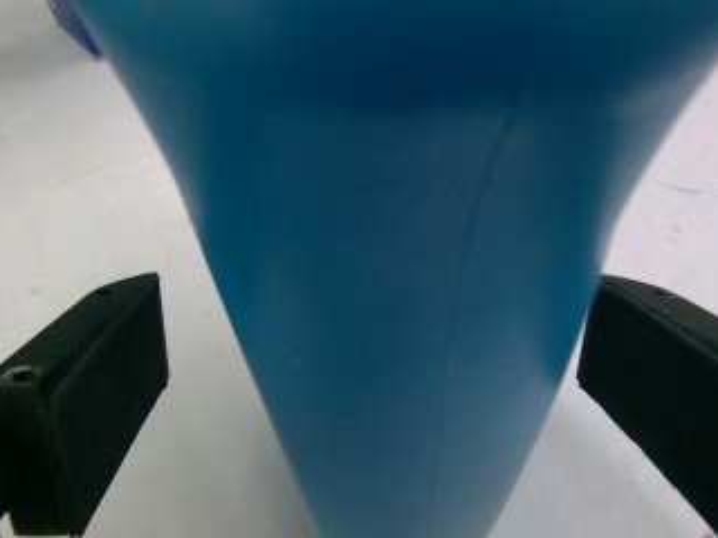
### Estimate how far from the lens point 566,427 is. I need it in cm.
about 16.7 cm

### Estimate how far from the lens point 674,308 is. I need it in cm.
about 8.4 cm

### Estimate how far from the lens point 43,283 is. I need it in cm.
about 21.6 cm

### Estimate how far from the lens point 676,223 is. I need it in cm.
about 22.5 cm

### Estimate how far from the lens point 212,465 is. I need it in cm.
about 16.1 cm

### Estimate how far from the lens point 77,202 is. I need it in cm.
about 25.1 cm

